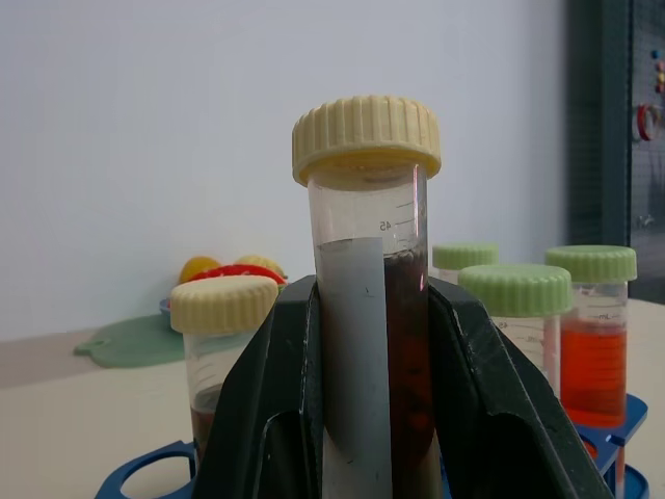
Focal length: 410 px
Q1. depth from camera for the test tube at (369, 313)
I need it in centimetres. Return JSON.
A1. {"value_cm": 7.8}

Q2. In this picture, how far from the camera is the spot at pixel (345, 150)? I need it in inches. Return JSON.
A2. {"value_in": 3.0}

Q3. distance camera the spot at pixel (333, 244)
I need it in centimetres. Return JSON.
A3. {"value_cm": 8.2}

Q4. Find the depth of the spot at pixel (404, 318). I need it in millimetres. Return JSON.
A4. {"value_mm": 79}

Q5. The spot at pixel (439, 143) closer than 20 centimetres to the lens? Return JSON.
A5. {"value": true}

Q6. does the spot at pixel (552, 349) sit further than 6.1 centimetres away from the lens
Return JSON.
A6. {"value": true}

